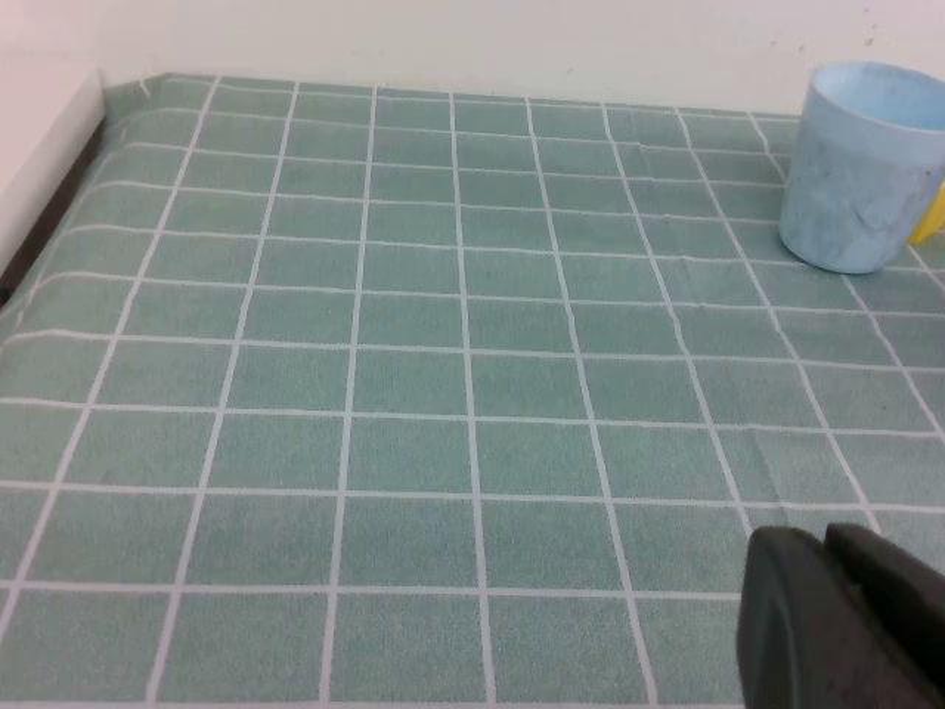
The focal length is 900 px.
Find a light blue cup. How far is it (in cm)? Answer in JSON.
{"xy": [867, 169], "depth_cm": 41.7}
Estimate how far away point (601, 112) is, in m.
0.584
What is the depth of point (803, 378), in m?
0.394
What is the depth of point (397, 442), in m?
0.341
